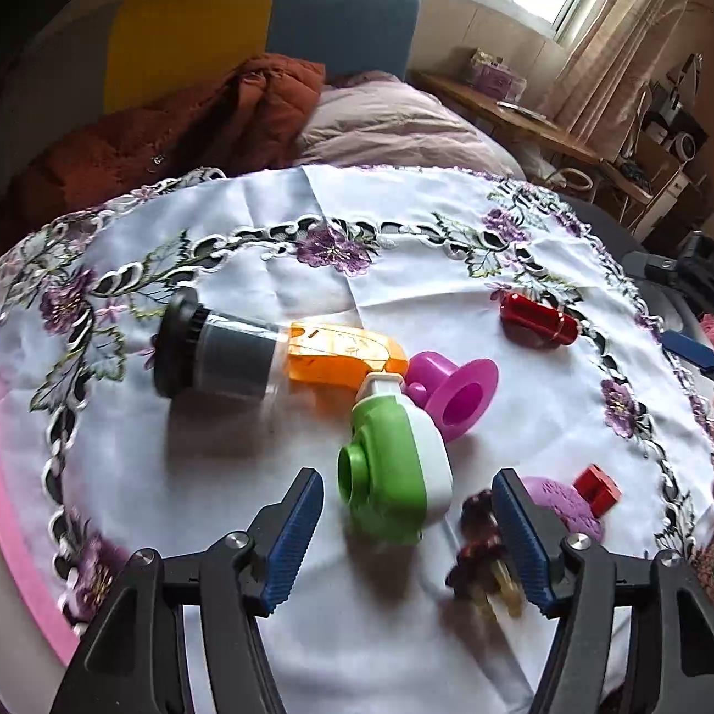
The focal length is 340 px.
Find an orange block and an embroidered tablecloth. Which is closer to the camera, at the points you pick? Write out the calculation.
Orange block: pixel (343, 352), depth ≈ 18.3 cm
Embroidered tablecloth: pixel (414, 264), depth ≈ 27.0 cm
Depths: 18.3 < 27.0
Closer to the camera: orange block
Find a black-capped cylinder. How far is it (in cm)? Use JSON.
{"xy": [217, 352], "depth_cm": 14.1}
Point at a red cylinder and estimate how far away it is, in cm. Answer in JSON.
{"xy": [535, 324], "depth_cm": 26.3}
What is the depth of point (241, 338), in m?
0.146
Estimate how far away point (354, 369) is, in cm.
18.5
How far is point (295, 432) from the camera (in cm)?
17.5
